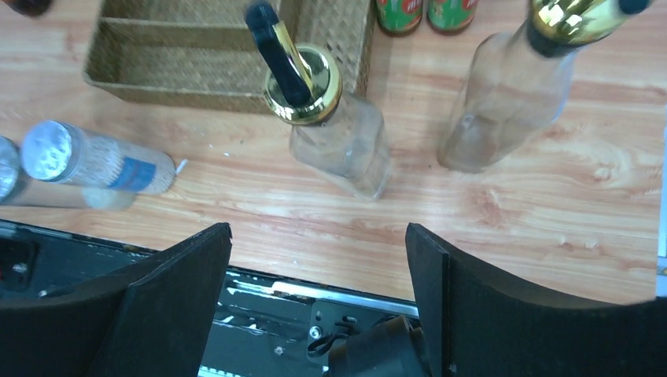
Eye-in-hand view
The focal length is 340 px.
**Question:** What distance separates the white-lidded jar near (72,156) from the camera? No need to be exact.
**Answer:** 31 centimeters.

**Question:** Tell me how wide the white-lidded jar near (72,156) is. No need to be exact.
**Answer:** 6 centimeters.

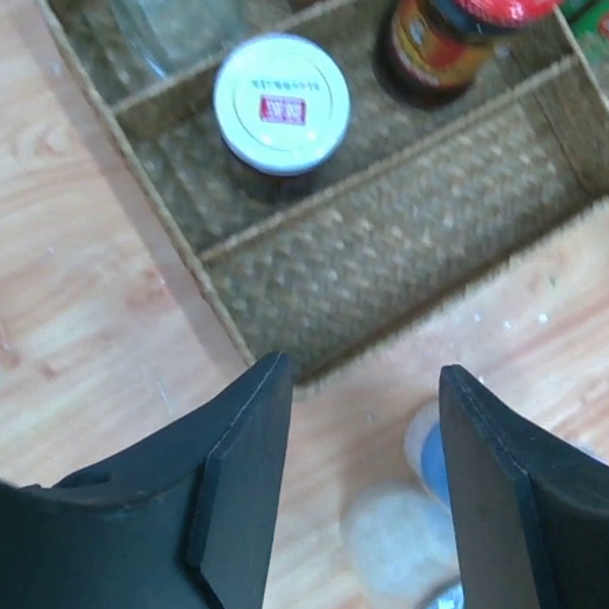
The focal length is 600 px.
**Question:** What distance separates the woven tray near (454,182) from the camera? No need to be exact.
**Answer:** 39 centimeters.

